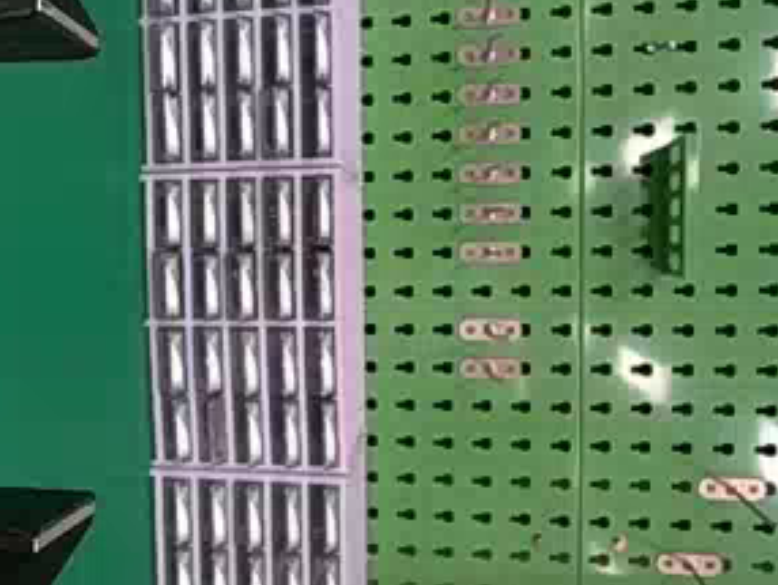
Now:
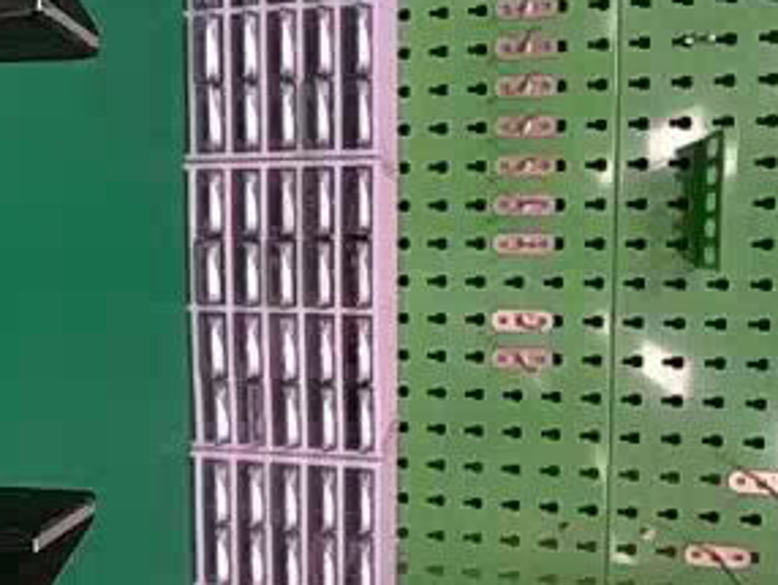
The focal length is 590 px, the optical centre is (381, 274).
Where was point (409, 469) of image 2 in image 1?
[378, 483]
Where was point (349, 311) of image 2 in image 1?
[311, 323]
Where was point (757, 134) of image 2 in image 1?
[719, 141]
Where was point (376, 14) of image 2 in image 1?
[335, 22]
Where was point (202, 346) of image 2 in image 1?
[161, 362]
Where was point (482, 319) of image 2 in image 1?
[450, 329]
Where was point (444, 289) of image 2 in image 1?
[411, 300]
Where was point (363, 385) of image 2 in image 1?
[326, 398]
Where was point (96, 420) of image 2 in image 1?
[43, 442]
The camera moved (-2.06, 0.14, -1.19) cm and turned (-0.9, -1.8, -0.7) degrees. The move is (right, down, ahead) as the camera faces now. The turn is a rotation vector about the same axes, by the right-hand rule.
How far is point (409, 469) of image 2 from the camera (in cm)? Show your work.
Same point in image 1: (378, 483)
Lens distortion: small
With the camera's turn undone = (378, 483) rotated by (0.9, 1.8, 0.7) degrees = (394, 473)
Parallax in x = 394 - 409 = -15 px
Pixels from centre = 394 - 381 = 13 px
Depth = (focal length * move right - pixels from centre * move ahead) / parallax = (590 * (-2.06) - 13 * (-1.19)) / (-15) = (-1215.4 - (-15.47)) / (-15) = -1199.93 / (-15) = 80.0 cm
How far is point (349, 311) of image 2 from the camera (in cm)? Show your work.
Same point in image 1: (311, 323)
Lens distortion: small
With the camera's turn undone = (311, 323) rotated by (0.9, 1.8, 0.7) degrees = (329, 313)
Parallax in x = 329 - 349 = -20 px
Pixels from centre = 329 - 381 = -52 px
Depth = (focal length * move right - pixels from centre * move ahead) / parallax = (590 * (-2.06) - (-52) * (-1.19)) / (-20) = (-1215.4 - 61.88) / (-20) = -1277.28 / (-20) = 63.9 cm
